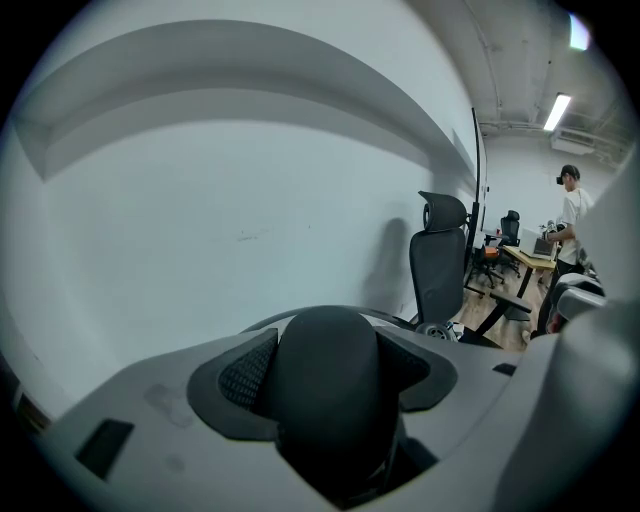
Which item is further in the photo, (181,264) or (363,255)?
(363,255)

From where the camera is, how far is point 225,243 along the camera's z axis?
0.314 meters

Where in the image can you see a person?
(571, 200)

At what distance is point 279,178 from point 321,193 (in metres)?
0.127

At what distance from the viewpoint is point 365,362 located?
3.34 inches

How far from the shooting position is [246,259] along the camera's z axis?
35.0cm

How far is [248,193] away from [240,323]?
1.140ft

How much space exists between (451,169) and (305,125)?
4.795 feet

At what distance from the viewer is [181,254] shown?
262 millimetres

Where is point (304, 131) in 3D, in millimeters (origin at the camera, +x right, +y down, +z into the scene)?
(-46, -333, 335)

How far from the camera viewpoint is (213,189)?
26.9 centimetres

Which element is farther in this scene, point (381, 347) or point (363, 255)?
point (363, 255)

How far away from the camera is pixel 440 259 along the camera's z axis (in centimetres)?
53.3

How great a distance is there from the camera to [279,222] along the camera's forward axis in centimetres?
37.3

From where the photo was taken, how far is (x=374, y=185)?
524 millimetres

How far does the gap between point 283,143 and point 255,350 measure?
418 mm

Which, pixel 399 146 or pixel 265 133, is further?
pixel 399 146

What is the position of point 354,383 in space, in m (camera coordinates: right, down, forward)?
(0.020, 0.076, 0.074)
